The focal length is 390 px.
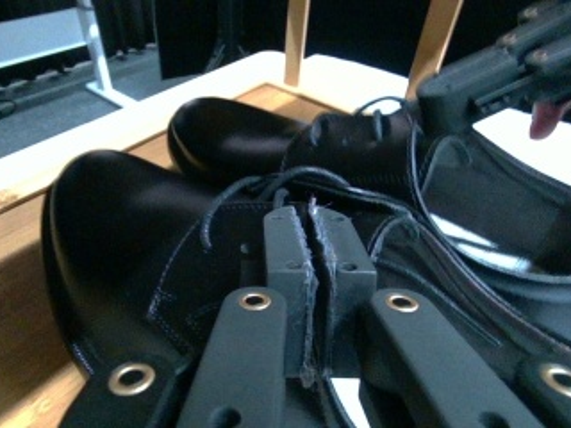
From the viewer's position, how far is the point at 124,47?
2.426 meters

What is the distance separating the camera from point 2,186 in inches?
10.94

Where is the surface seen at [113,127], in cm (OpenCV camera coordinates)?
(-15.9, -8.0, 34.8)

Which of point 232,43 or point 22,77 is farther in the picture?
point 22,77

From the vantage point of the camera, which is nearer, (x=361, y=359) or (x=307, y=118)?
(x=361, y=359)

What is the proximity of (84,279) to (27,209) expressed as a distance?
142 millimetres

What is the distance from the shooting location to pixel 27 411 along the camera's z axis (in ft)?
0.552

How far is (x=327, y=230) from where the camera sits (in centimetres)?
9.6

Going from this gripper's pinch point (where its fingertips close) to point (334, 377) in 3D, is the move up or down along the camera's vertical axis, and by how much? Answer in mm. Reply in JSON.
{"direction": "down", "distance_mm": 28}

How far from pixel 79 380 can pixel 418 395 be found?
18.1cm

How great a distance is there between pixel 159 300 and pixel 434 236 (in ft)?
0.301

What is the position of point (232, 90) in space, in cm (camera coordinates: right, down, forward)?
(-5.8, -13.5, 41.6)

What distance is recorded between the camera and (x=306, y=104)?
0.403 m

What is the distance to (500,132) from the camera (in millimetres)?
393

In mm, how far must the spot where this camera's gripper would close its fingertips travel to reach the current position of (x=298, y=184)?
54

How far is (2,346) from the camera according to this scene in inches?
7.42

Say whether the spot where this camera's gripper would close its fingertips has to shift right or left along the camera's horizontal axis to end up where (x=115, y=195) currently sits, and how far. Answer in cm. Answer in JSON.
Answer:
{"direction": "left", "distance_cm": 9.0}

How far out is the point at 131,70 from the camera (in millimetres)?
2282

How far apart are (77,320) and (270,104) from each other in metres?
0.296

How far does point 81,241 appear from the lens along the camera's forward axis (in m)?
0.172

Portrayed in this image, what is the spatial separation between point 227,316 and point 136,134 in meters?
0.314

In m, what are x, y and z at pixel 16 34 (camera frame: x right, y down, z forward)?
(-1.213, -0.810, 1.671)

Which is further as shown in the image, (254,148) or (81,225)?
(254,148)

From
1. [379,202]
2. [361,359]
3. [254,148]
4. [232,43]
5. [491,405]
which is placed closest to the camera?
[491,405]

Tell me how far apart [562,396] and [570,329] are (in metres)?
0.105

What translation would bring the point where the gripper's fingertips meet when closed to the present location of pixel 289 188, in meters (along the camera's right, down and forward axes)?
(-0.004, -0.017, 0.052)

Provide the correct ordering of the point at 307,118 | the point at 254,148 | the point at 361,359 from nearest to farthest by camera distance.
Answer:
the point at 361,359, the point at 254,148, the point at 307,118
